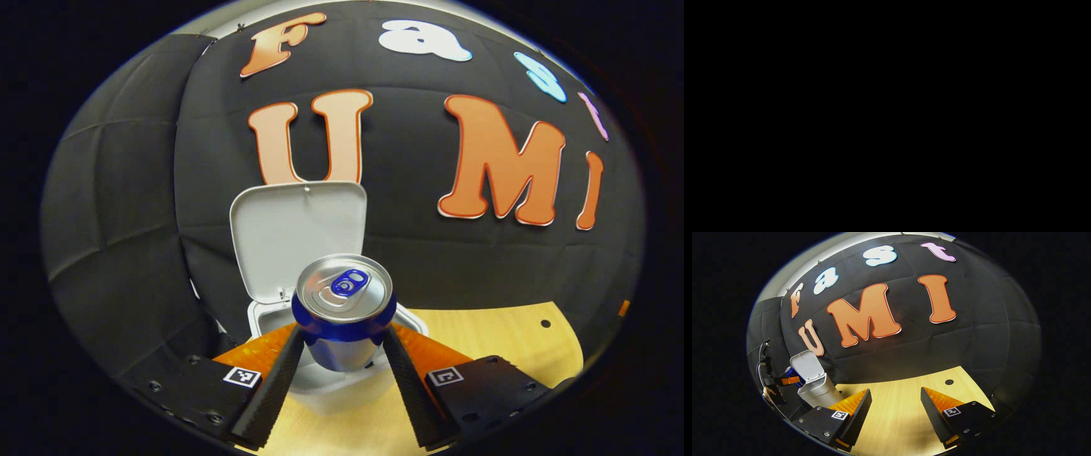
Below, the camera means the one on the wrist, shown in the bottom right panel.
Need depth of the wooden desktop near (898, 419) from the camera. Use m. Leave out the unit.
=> 0.404
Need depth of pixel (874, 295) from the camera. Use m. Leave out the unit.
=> 0.514
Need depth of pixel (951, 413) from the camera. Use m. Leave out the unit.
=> 0.067
